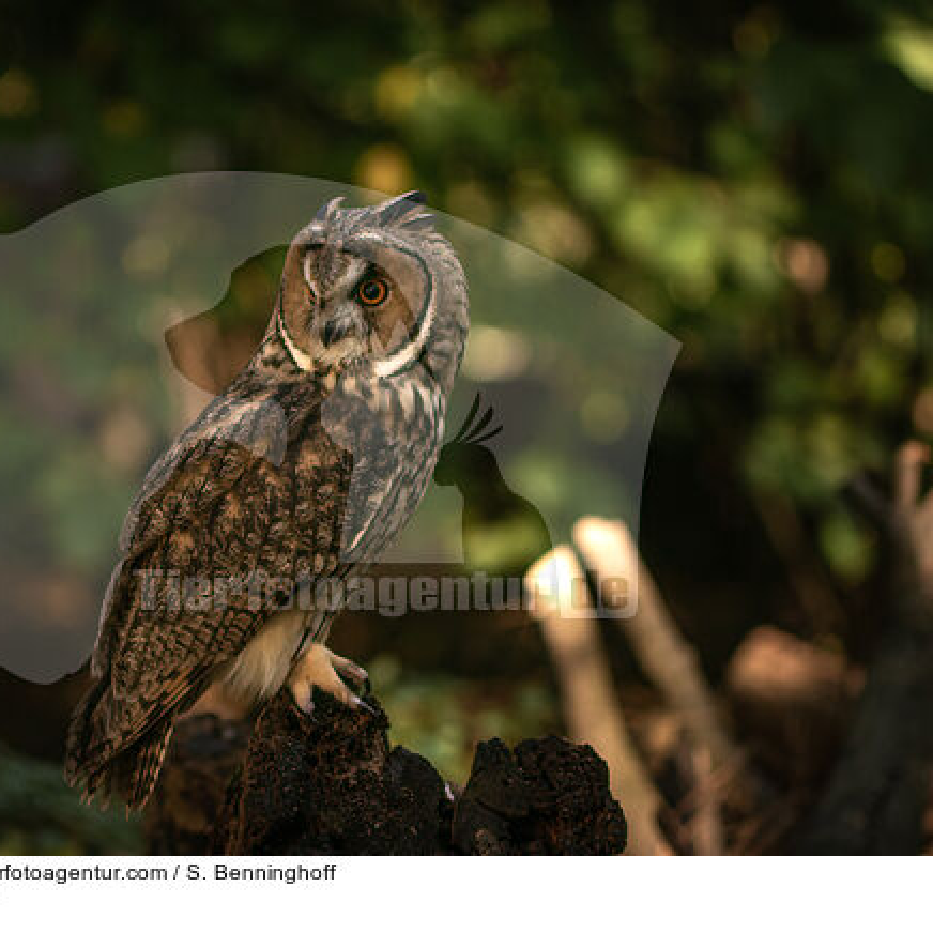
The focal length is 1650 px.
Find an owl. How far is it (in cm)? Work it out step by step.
Position in the image: (277, 493)
Edges: (105, 797), (431, 219)
Apparent size = sqrt((431 - 105)^2 + (797 - 219)^2) = 664 px
Physical size ≈ 35.0 cm
Distance from the camera = focal length * physical size / apparent size = 1650 * 35.0 / 664 = 87.0 cm
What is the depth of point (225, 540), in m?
0.870
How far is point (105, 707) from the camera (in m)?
0.900
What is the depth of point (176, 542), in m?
0.871
